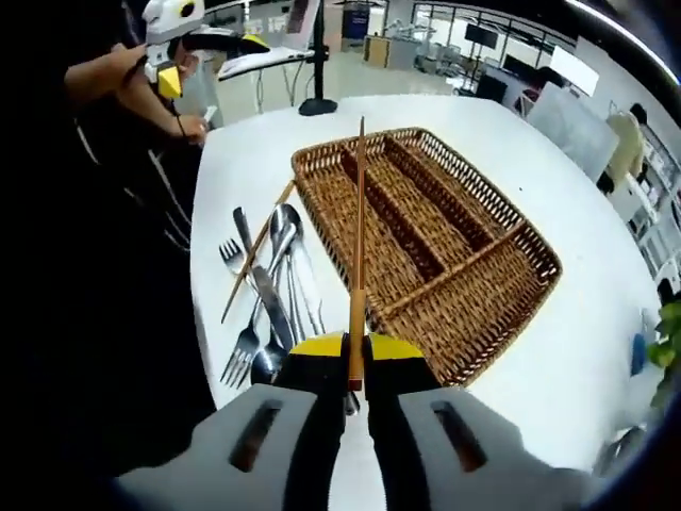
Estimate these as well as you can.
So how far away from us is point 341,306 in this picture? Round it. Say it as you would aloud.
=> ten inches
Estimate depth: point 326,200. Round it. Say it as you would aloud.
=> fourteen inches
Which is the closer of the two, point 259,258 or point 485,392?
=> point 485,392
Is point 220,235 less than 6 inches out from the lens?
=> no
